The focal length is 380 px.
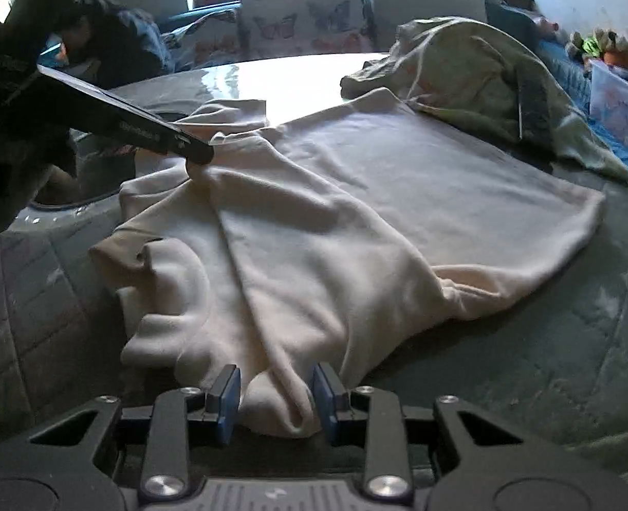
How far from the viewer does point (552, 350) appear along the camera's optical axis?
17.8 cm

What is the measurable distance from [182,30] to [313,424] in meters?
2.031

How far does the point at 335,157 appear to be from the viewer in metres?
0.324

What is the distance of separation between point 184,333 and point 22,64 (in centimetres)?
17.1

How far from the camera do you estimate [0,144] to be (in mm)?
155

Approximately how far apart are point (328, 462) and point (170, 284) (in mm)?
126

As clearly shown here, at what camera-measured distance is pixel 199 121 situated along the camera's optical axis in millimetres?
387

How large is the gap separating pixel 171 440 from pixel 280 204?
205 millimetres

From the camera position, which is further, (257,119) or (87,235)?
(257,119)

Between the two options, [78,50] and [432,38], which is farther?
[78,50]

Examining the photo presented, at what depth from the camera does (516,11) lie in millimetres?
1607

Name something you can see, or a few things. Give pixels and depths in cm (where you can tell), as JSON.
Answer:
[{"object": "cream sweatshirt", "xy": [358, 214], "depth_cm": 24.2}, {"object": "quilted bed", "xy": [610, 348]}]

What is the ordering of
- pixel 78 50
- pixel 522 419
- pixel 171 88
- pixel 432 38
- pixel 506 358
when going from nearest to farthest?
pixel 522 419 < pixel 506 358 < pixel 432 38 < pixel 171 88 < pixel 78 50

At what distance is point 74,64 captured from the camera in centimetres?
122.2

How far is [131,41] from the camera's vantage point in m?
1.220

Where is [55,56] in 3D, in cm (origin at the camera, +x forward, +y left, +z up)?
(244.7, 220.8, 182.8)

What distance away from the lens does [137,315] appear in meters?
0.196

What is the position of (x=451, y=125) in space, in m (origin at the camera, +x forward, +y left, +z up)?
(0.375, -0.149, 0.140)
